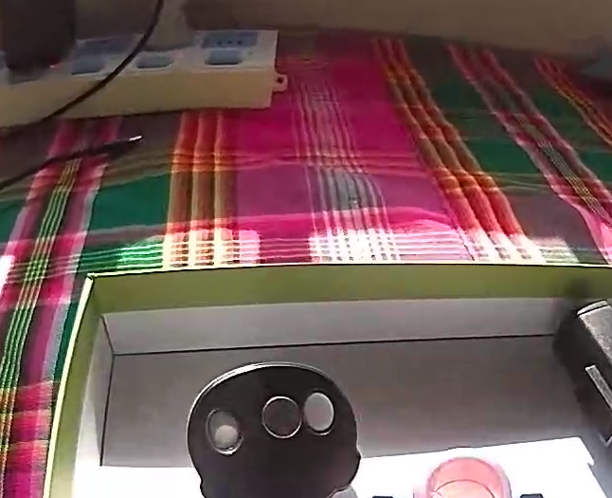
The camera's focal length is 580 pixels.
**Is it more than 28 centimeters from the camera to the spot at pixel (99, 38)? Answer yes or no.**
yes

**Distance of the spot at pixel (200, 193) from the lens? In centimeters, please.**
That's 26.4 centimeters.

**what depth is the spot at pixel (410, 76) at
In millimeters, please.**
The spot at pixel (410, 76) sits about 396 millimeters away.

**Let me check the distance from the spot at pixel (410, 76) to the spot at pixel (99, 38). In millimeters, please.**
216 millimeters or so.

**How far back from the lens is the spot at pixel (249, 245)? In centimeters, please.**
Depth: 23.7 centimeters.

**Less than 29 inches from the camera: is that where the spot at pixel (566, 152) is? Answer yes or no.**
yes

